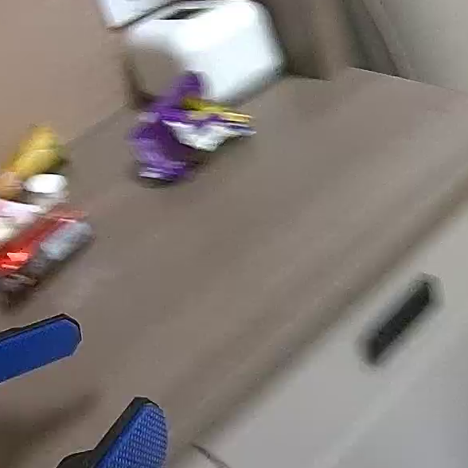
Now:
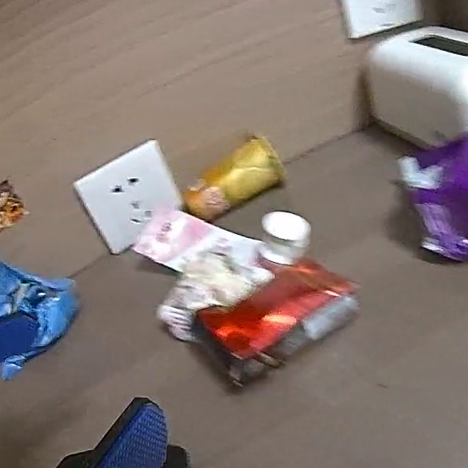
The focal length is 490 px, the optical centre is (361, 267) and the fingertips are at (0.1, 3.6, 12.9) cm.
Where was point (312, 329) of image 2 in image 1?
[53, 251]
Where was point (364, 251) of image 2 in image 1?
[112, 192]
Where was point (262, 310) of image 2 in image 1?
[19, 244]
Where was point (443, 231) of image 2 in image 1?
[157, 159]
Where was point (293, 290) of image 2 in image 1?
[41, 226]
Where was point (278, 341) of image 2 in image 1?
[27, 262]
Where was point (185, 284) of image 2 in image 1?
out of view
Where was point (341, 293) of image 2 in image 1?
[73, 219]
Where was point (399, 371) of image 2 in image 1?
[118, 271]
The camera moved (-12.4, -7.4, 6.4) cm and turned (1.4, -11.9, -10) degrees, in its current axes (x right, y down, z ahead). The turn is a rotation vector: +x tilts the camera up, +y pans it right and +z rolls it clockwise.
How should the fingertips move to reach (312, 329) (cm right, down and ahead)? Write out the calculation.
Same point in image 1: (53, 251)
Lens distortion: too large to triangulate
Depth ≈ 29.2 cm
Right of the camera = (x - centre x) · depth / focal length = (312 - 361) · 29.2 / 490 = -2.9 cm
Down from the camera = (y - centre y) · depth / focal length = (329 - 267) · 29.2 / 490 = 3.7 cm
From the fingertips = (right, down, depth) - fingertips = (-2.9, 3.7, 29.2) - (0.1, 3.6, 12.9) = (-3.0, 0.1, 16.3) cm
If I closed now, would that point be between the fingertips? no
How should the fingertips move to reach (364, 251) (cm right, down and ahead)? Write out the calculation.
Same point in image 1: (112, 192)
Lens distortion: too large to triangulate
Depth ≈ 36.2 cm
Right of the camera = (x - centre x) · depth / focal length = (364 - 361) · 36.2 / 490 = 0.2 cm
Down from the camera = (y - centre y) · depth / focal length = (251 - 267) · 36.2 / 490 = -1.2 cm
From the fingertips = (right, down, depth) - fingertips = (0.2, -1.2, 36.2) - (0.1, 3.6, 12.9) = (0.1, -4.8, 23.3) cm
If I closed now, would that point be between the fingertips? no
